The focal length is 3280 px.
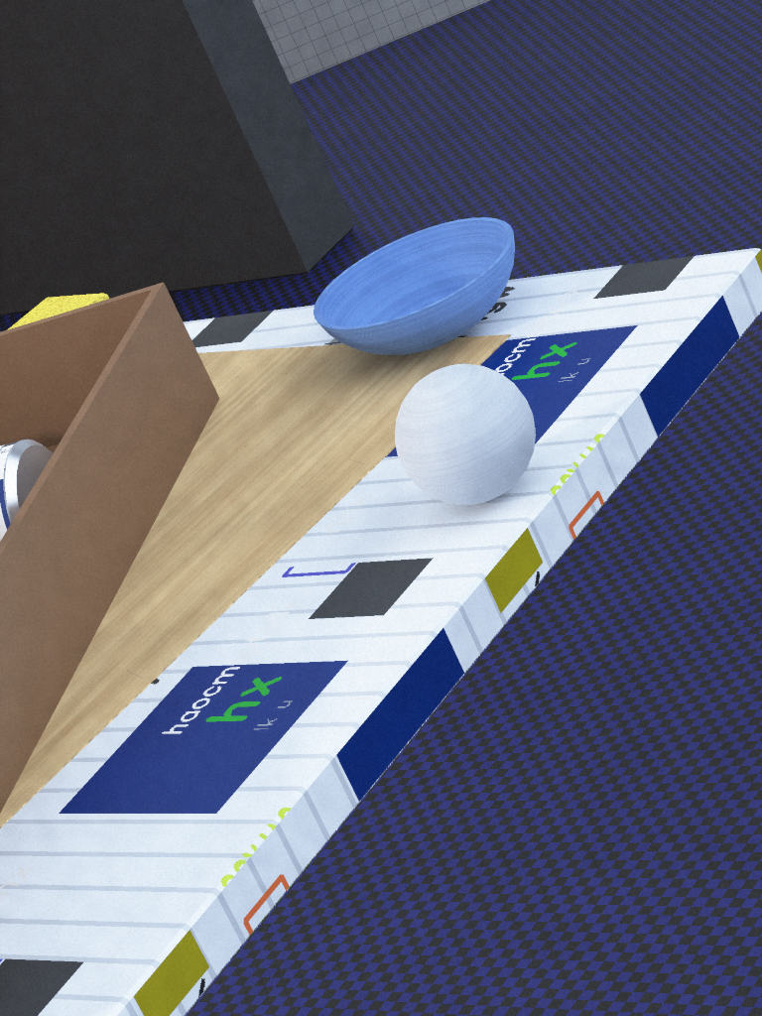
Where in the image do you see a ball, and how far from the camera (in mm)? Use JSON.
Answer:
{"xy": [464, 434], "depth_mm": 1519}

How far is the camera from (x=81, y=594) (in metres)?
1.605

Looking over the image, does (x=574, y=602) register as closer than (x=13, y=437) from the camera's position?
No

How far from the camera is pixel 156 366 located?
5.733ft

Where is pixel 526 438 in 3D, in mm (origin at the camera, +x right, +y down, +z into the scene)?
(68, -33, 1535)

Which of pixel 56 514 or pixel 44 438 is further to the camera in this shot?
pixel 44 438

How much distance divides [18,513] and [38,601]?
1.80 inches

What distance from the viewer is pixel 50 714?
5.070 feet

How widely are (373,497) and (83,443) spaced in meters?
0.151

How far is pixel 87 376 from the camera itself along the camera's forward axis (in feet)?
5.961

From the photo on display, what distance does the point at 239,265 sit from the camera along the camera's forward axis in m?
3.855

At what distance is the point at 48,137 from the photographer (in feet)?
12.789

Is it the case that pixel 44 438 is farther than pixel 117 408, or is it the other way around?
pixel 44 438

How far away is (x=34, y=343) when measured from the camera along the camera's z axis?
1.813m

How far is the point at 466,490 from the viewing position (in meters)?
1.532

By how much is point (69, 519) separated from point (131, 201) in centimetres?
230.9

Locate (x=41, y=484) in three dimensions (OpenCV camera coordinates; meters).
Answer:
(-0.166, -0.011, 1.597)

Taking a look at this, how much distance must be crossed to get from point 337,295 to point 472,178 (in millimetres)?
2096
